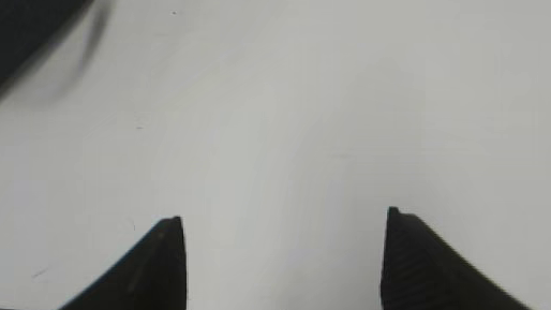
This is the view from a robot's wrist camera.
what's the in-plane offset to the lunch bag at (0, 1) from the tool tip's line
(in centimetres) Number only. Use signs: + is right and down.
-19, -1

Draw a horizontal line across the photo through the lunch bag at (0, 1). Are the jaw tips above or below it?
below

